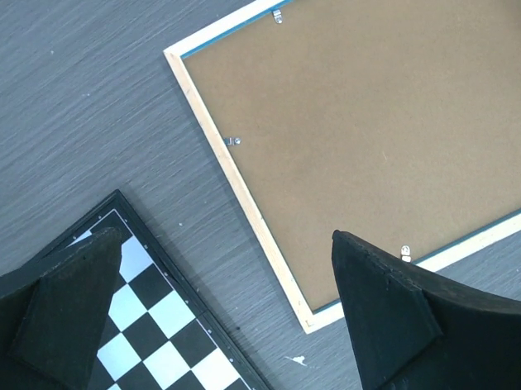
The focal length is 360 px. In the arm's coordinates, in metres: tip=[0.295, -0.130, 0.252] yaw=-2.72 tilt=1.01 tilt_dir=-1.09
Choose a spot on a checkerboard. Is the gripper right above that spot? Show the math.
Checkerboard: pixel (166, 350)
Where the gripper would land: (250, 240)
Error right in the picture ≈ -0.085 m
Error up in the picture ≈ -0.112 m
Picture right, in the arm's axes = (cos(yaw), sin(yaw)) = (cos(-2.72), sin(-2.72)) = (-0.912, -0.409)
Picture up, in the arm's axes = (-sin(yaw), cos(yaw)) = (0.409, -0.912)
Move = error right · picture right + error up · picture up = -0.085 · (-0.912, -0.409) + (-0.112) · (0.409, -0.912) = (0.032, 0.137) m
Goal = tip + move = (0.295, -0.130) + (0.032, 0.137) = (0.327, 0.007) m
Length of the move = √(0.032² + 0.137²) = 0.141 m
Lined up (within 0.02 m)? 0.141 ≥ 0.02, so no
